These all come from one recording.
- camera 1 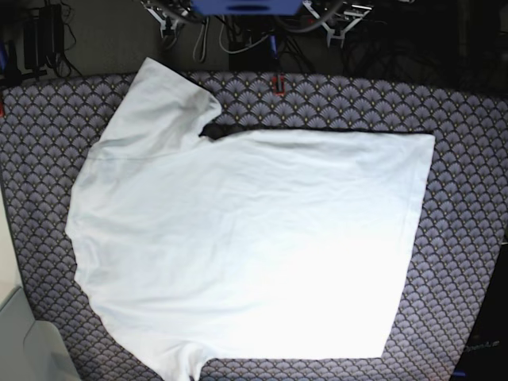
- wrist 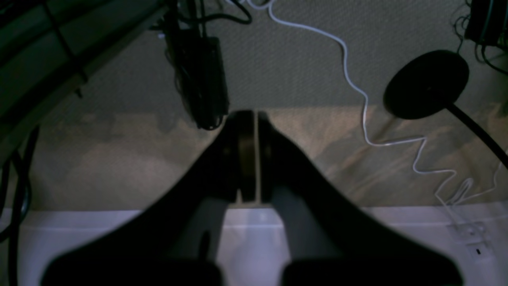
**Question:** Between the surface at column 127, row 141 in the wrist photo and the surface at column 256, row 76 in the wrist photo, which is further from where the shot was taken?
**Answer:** The surface at column 127, row 141 in the wrist photo.

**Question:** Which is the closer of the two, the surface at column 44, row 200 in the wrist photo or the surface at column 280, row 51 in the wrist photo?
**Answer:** The surface at column 280, row 51 in the wrist photo.

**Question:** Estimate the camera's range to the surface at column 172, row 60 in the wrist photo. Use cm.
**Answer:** About 57.7 centimeters.

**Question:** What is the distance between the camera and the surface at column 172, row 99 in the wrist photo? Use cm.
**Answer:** About 65.6 centimeters.

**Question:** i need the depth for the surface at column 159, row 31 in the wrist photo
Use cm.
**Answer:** About 53.3 centimeters.

